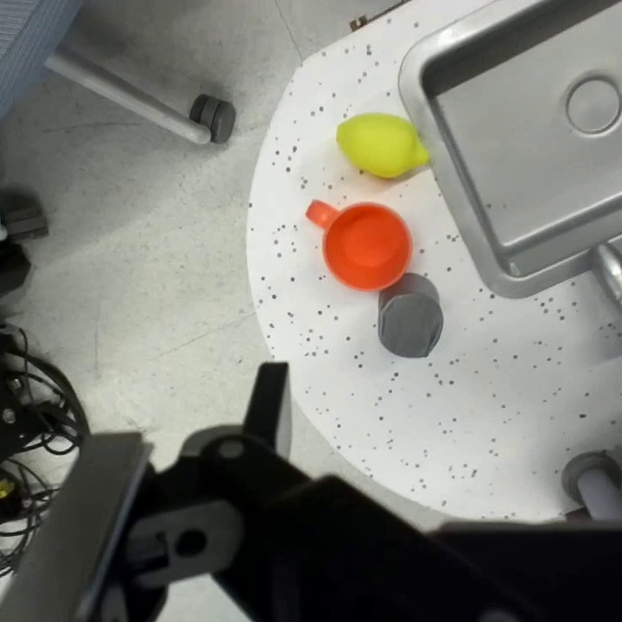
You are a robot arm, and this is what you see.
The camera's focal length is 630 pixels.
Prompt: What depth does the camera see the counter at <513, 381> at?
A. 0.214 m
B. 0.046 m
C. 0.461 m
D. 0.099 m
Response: C.

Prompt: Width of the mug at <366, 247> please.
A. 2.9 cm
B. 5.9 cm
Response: B.

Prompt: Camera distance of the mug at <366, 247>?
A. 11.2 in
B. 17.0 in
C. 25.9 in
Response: B.

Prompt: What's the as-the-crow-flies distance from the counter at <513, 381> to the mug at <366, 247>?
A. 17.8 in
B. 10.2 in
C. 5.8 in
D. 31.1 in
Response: C.

